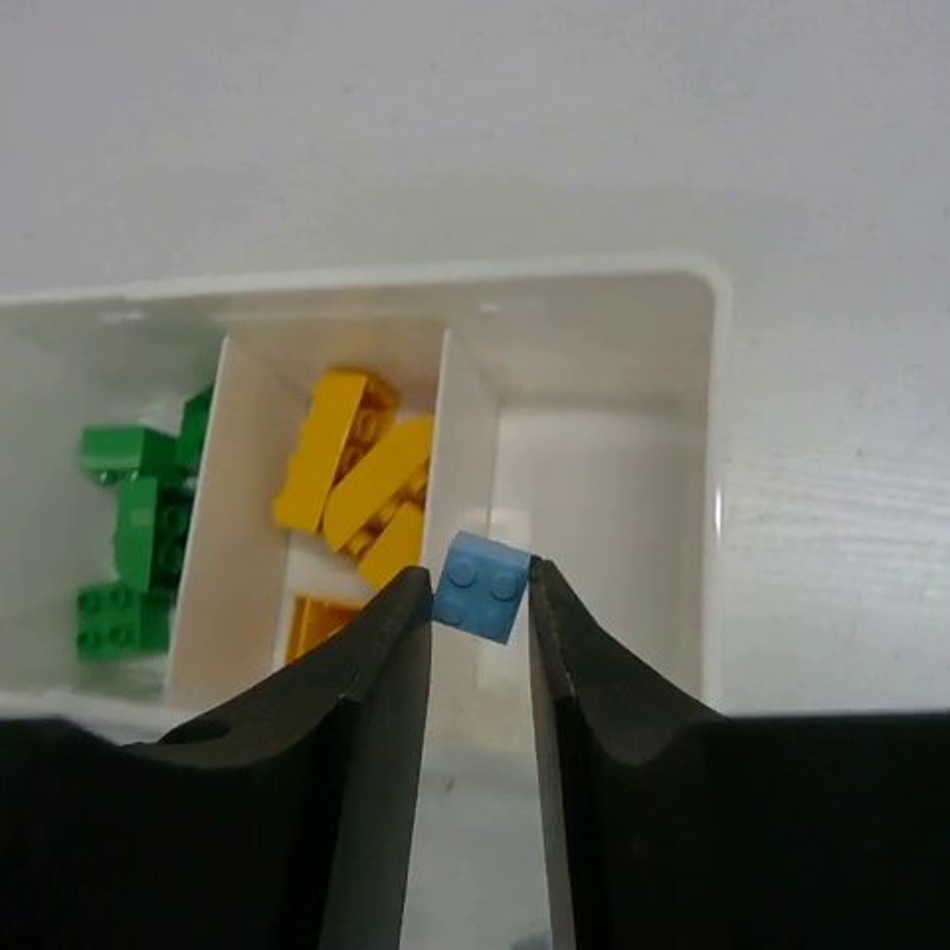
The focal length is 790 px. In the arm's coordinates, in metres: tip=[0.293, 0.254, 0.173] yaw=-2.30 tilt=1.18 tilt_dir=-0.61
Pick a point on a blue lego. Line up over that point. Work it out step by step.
Blue lego: pixel (483, 582)
Going straight down, the gripper lands at: (479, 581)
Error right in the image ~ 0.001 m
Error up in the image ~ -0.001 m
Image right, in the arm's axes = (cos(yaw), sin(yaw)) = (cos(-2.30), sin(-2.30)) = (-0.666, -0.746)
Image up, in the arm's axes = (-sin(yaw), cos(yaw)) = (0.746, -0.666)
Move = error right * image right + error up * image up = 0.001 * (-0.666, -0.746) + (-0.001) * (0.746, -0.666) = (-0.001, 0.000) m
Goal = tip + move = (0.293, 0.254) + (-0.001, 0.000) = (0.292, 0.254) m
Length of the move = sqrt((-0.001)**2 + 0.000**2) = 0.001 m
Lined up before moving (within 0.02 m)? 0.001 < 0.02, so yes
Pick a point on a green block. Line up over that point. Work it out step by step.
Green block: pixel (121, 622)
Going straight down, the gripper lands at: (479, 581)
Error right in the image ~ -0.196 m
Error up in the image ~ 0.014 m (measured parallel to the ground, though from here the point appears below the landing spot)
Image right, in the arm's axes = (cos(yaw), sin(yaw)) = (cos(-2.30), sin(-2.30)) = (-0.666, -0.746)
Image up, in the arm's axes = (-sin(yaw), cos(yaw)) = (0.746, -0.666)
Move = error right * image right + error up * image up = -0.196 * (-0.666, -0.746) + 0.014 * (0.746, -0.666) = (0.141, 0.137) m
Goal = tip + move = (0.293, 0.254) + (0.141, 0.137) = (0.434, 0.391) m
Length of the move = sqrt(0.141**2 + 0.137**2) = 0.197 m
Lined up before moving (within 0.02 m)? 0.197 >= 0.02, so no
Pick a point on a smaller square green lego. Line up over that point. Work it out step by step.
Smaller square green lego: pixel (192, 414)
Going straight down, the gripper lands at: (479, 581)
Error right in the image ~ -0.174 m
Error up in the image ~ 0.103 m
Image right, in the arm's axes = (cos(yaw), sin(yaw)) = (cos(-2.30), sin(-2.30)) = (-0.666, -0.746)
Image up, in the arm's axes = (-sin(yaw), cos(yaw)) = (0.746, -0.666)
Move = error right * image right + error up * image up = -0.174 * (-0.666, -0.746) + 0.103 * (0.746, -0.666) = (0.193, 0.061) m
Goal = tip + move = (0.293, 0.254) + (0.193, 0.061) = (0.486, 0.315) m
Length of the move = sqrt(0.193**2 + 0.061**2) = 0.202 m
Lined up before moving (within 0.02 m)? 0.202 >= 0.02, so no
